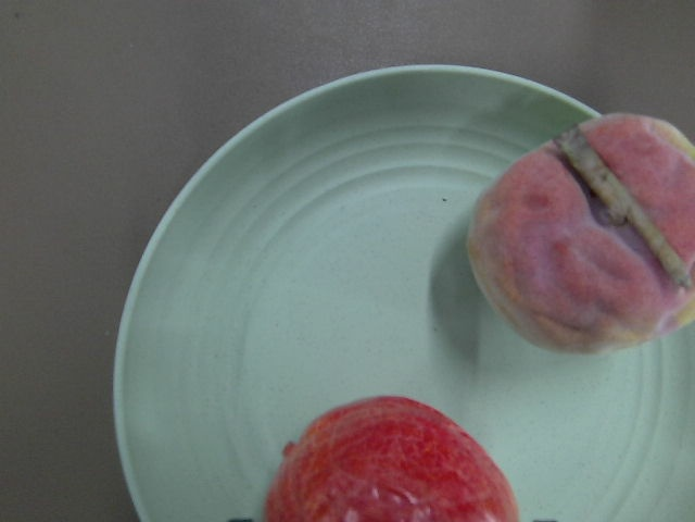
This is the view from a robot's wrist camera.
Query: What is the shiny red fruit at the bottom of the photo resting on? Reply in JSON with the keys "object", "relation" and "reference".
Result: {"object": "red fruit", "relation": "on", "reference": "plate"}
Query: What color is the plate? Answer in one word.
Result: Green
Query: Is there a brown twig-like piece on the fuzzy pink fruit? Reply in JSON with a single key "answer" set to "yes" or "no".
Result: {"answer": "yes"}
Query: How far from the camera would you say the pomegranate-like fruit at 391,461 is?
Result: 15.4 centimeters
